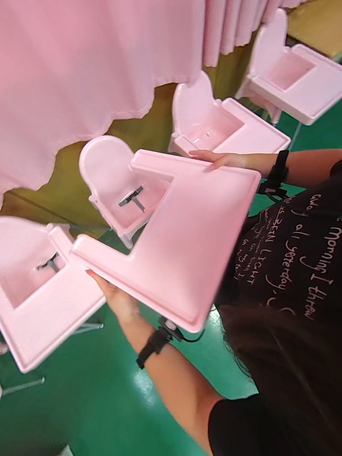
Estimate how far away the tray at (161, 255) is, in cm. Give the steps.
Opposite edges: (254, 170), (189, 332)
Actual span ≈ 47.9 cm
Span in pixels = sqrt((254 - 189)^2 + (332 - 170)^2) = 175 px
Focal length ≈ 170 px
Distance = focal length * actual span / span in pixels = 170 * 47.9 / 175 = 46.5 cm
